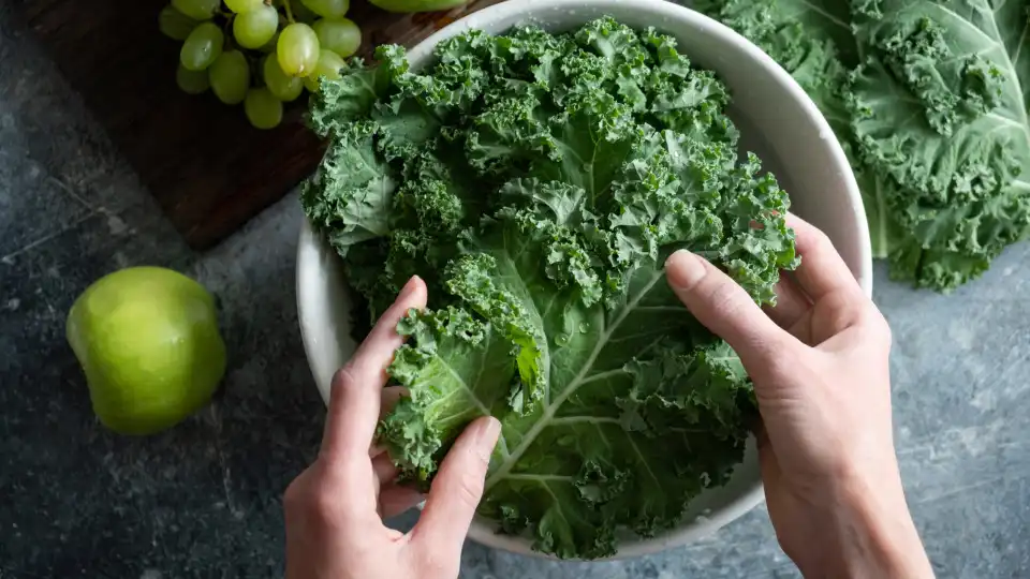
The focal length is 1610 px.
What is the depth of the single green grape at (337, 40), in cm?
66.3
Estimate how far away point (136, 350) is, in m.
0.68
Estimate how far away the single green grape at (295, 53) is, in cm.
63.9
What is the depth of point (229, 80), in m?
0.67
